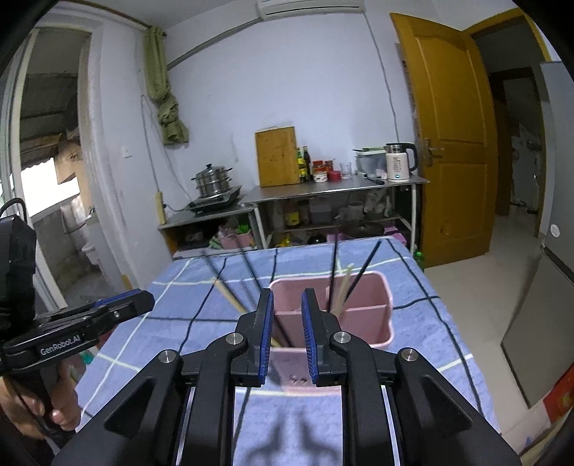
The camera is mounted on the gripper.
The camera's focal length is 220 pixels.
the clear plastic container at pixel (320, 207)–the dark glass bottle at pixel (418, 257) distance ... 796mm.
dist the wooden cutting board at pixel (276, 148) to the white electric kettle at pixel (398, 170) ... 874mm.
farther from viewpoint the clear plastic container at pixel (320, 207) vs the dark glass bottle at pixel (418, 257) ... The clear plastic container.
